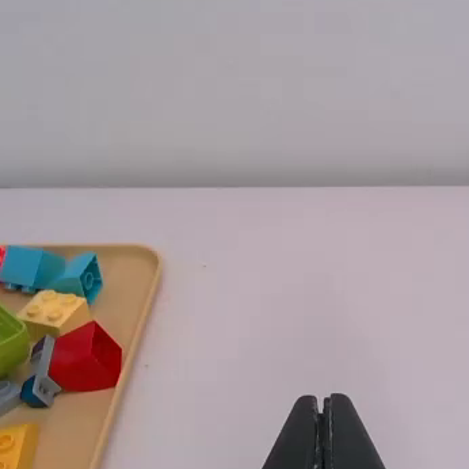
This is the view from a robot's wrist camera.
If a hook dragged the wooden tray near <73, 426> horizontally until it reached the nearer side edge of the picture, would it move left or right?
A) right
B) left
B)
Is the right half of the image free of the part of the wooden tray near <73, 426>?
A) yes
B) no
A)
